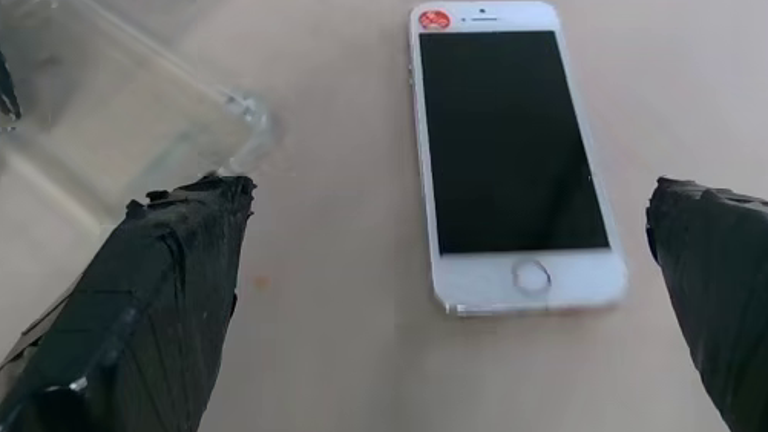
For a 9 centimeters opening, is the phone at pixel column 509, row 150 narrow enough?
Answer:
Yep.
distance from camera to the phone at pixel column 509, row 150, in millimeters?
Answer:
Approximately 191 millimeters.
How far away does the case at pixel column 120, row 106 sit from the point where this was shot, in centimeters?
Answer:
Approximately 20.4 centimeters.
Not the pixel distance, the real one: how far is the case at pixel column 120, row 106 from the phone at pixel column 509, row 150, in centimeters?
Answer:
Approximately 13.0 centimeters.
